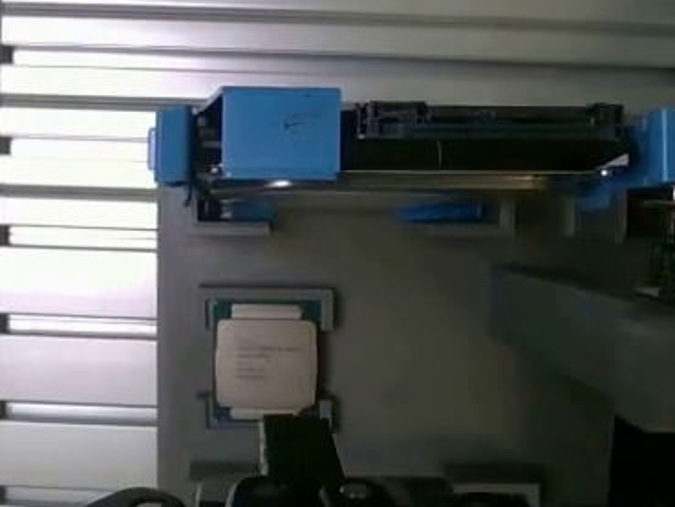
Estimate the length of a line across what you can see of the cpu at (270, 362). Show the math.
Actual span ≈ 4.3 cm
Edge pixels: (214, 362), (317, 362)
Span in pixels = 317 - 214 = 103 px
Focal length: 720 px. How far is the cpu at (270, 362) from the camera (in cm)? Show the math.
Distance from the camera = focal length · actual span / span in pixels = 720 · 4.3 / 103 = 30.1 cm
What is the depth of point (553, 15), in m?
0.31
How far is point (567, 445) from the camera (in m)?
0.31
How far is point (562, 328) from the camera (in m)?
0.23
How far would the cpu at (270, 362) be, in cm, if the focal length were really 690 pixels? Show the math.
Distance from the camera = focal length · actual span / span in pixels = 690 · 4.3 / 103 = 28.8 cm
